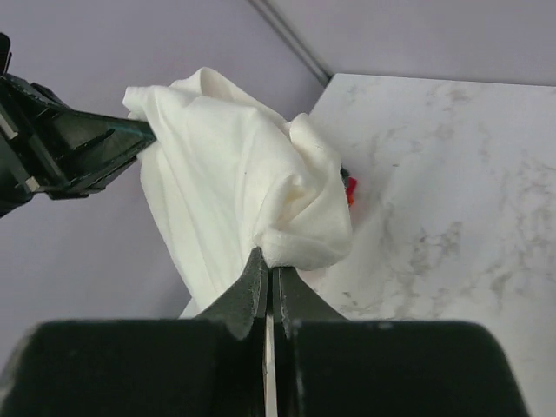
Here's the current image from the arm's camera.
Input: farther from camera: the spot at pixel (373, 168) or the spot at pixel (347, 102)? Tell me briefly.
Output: That would be the spot at pixel (347, 102).
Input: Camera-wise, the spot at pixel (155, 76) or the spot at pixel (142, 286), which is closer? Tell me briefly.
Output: The spot at pixel (155, 76) is closer.
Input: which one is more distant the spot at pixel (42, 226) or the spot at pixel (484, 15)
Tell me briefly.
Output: That would be the spot at pixel (42, 226).
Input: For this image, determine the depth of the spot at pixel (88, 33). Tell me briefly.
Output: The camera is 22.2 inches from the spot at pixel (88, 33).
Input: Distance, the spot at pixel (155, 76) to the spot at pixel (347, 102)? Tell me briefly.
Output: They're about 15.3 inches apart.
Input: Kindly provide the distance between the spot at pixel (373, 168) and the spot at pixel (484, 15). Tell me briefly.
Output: Best guess: 10.3 inches.
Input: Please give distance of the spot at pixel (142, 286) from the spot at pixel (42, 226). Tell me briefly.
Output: ~9.9 inches
